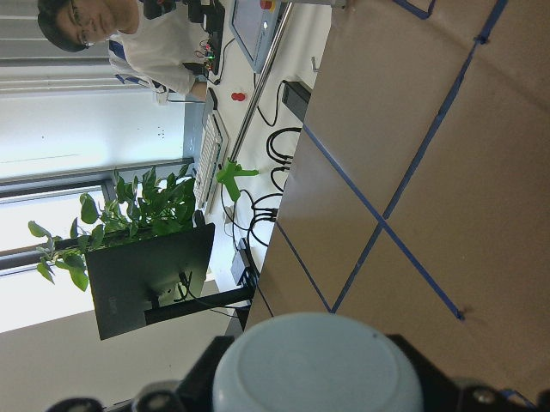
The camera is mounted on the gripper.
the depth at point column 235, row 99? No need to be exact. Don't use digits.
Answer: one hundred seven centimetres
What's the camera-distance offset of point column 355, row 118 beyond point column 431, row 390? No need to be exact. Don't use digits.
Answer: forty-five centimetres
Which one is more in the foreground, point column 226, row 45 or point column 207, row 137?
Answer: point column 226, row 45
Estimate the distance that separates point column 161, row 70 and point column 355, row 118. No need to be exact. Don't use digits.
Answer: one hundred twenty-one centimetres
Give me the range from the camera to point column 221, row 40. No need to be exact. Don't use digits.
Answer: one hundred fourteen centimetres
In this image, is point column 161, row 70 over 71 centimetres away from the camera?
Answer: yes
